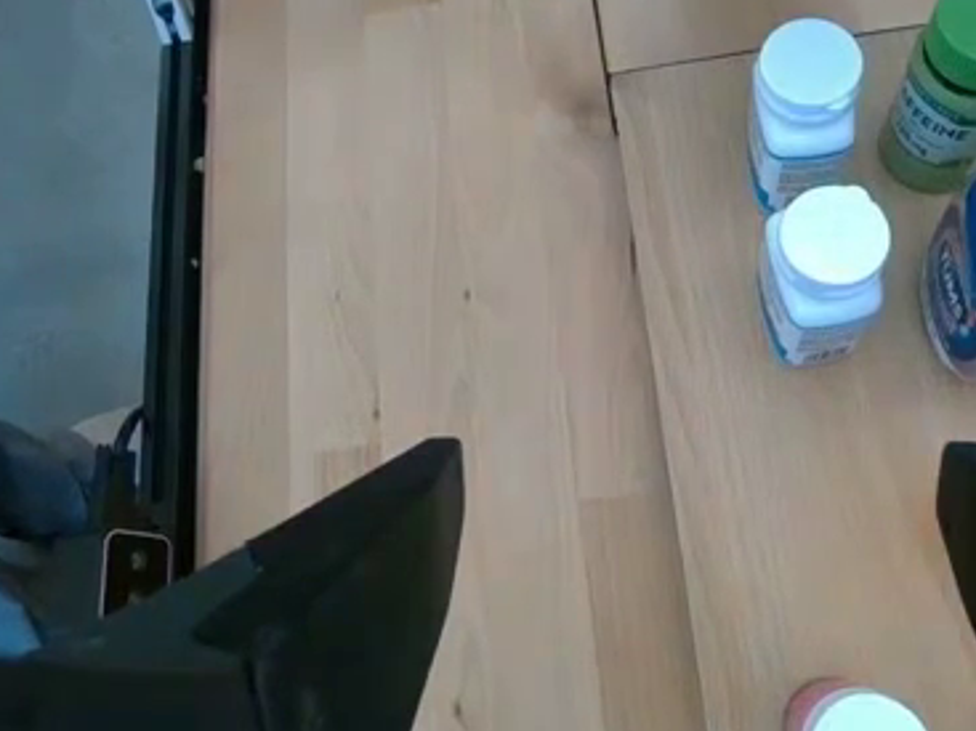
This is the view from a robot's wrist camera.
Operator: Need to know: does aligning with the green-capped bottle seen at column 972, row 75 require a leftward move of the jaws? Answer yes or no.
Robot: No.
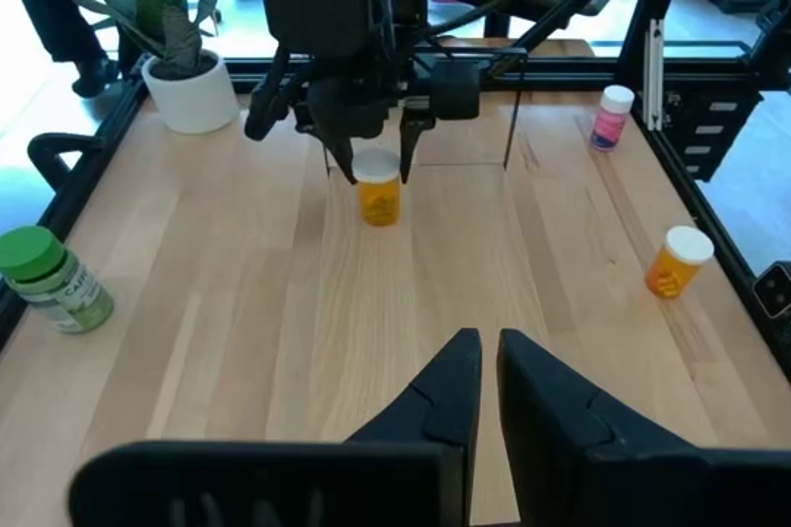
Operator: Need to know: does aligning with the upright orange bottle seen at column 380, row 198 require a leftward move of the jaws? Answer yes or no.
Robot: Yes.
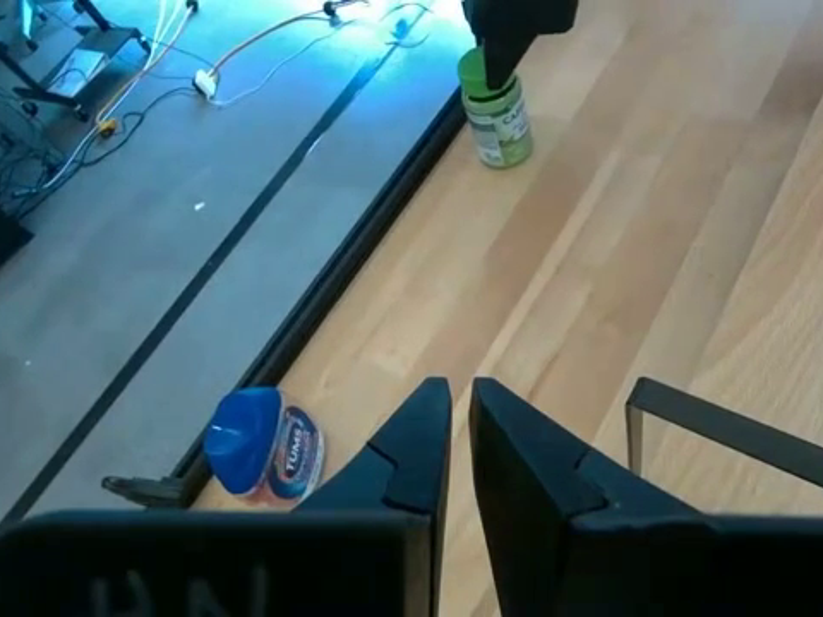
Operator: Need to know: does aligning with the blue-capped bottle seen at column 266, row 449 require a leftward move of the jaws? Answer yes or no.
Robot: Yes.
